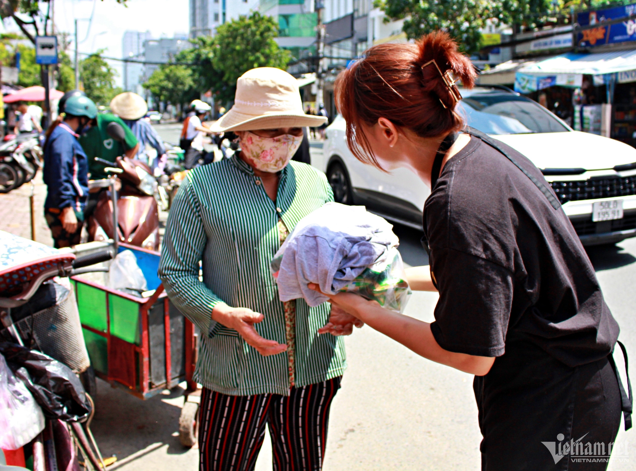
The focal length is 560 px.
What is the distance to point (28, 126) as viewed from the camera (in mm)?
17438

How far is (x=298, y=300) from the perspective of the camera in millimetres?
2025

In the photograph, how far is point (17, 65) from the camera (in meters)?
23.7

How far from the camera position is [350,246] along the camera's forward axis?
1.60 meters

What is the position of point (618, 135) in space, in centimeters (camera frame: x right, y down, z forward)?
(783, -261, 1460)

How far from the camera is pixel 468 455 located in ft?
9.78

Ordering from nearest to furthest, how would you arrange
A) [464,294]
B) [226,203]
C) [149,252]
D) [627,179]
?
[464,294] < [226,203] < [149,252] < [627,179]

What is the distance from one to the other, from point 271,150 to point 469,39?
18.3 metres

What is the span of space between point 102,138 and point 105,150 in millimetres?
121

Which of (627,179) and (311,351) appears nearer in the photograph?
(311,351)

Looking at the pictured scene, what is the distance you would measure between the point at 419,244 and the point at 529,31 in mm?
15658

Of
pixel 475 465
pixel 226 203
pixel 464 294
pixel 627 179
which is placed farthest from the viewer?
pixel 627 179

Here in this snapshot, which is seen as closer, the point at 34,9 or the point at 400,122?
the point at 400,122

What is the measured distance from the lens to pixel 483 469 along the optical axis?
1522 millimetres

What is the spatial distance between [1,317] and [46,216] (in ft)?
9.91

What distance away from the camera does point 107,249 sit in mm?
3227

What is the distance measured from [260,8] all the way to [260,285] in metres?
81.8

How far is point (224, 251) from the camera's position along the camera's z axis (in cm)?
201

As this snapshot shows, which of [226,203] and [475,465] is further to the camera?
[475,465]

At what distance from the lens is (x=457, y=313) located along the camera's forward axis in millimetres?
1241

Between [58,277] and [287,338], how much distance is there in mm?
1031

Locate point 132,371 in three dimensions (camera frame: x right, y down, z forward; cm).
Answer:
(-97, 72, 295)

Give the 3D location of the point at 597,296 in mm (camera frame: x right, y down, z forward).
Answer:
(676, 149, 1354)
